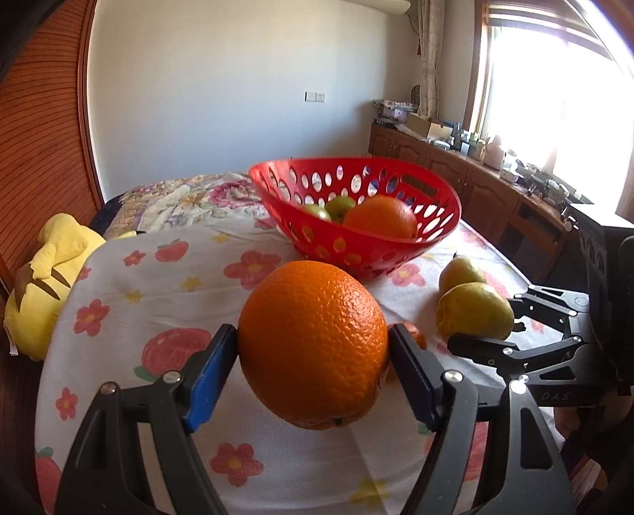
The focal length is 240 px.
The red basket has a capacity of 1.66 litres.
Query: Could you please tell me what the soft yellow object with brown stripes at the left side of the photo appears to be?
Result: A plush toy
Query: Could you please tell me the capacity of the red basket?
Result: 1.66 litres
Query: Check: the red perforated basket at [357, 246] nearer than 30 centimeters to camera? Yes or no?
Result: yes
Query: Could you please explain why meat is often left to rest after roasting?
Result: Resting lets the juices settle back through the meat, so less is lost when it is carved.
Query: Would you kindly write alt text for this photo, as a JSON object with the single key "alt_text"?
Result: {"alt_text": "A gripper around an orange above a floral cloth, with a red basket of fruit behind it and a bright window to the right."}
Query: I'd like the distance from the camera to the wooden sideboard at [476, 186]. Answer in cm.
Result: 117.1 centimeters
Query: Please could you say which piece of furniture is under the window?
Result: The wooden cabinet
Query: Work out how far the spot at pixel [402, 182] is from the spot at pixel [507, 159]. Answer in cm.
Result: 147.9 centimeters
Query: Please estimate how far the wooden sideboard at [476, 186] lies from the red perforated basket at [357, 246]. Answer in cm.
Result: 142.8 centimeters
